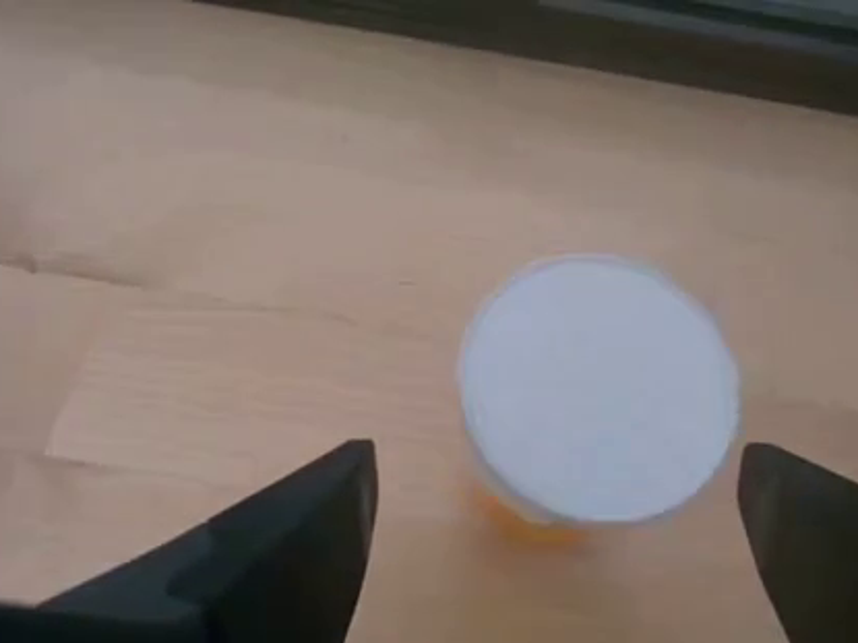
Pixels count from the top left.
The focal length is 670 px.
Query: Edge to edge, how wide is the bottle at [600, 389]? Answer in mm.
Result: ~48 millimetres.
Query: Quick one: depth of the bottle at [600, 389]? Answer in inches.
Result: ~4 inches.
